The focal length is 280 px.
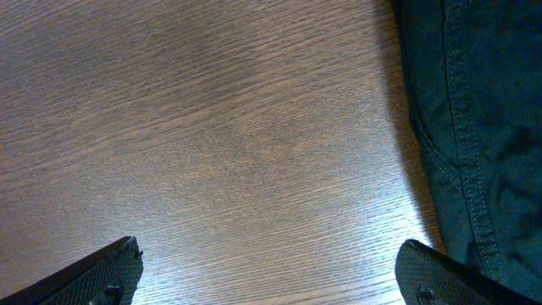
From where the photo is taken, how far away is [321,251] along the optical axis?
0.203 m

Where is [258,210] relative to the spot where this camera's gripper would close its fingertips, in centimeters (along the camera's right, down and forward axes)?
(-0.7, 0.8, 10.7)

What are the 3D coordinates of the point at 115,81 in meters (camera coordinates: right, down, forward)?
(-0.108, -0.049, 0.193)

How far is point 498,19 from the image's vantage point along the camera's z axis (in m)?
0.154

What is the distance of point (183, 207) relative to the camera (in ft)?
0.676

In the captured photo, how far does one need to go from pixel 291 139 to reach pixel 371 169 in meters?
0.059

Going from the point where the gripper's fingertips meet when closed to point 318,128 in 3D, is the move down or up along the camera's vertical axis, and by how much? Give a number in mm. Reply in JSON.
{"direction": "up", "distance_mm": 51}

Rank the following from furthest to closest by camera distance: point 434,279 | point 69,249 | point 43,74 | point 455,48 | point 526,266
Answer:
point 69,249
point 43,74
point 526,266
point 455,48
point 434,279

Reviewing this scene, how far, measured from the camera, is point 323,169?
192 mm

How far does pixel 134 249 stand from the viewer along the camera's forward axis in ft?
0.300

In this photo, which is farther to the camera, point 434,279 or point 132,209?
point 132,209

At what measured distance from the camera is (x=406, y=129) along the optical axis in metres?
0.183

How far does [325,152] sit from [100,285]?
149mm

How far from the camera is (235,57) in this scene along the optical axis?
18.4cm

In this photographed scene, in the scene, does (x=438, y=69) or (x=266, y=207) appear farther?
(x=266, y=207)

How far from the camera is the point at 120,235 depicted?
21.5cm

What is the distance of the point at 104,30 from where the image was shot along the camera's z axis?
0.188 metres

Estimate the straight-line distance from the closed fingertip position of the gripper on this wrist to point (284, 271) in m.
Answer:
0.127

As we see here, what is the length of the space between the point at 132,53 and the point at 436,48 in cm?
19.4

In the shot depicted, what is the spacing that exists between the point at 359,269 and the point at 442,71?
146 mm

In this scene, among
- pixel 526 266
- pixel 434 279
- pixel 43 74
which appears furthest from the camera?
pixel 43 74

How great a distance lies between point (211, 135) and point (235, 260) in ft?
0.320

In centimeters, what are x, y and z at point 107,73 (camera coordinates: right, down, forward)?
(-11.3, -5.5, 19.3)

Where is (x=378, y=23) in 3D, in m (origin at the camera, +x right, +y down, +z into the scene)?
(0.070, -0.081, 0.173)

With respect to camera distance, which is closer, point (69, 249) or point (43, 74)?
point (43, 74)

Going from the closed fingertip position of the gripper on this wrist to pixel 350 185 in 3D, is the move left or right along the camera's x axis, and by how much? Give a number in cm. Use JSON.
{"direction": "right", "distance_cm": 5.7}

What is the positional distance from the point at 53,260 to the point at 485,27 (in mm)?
347
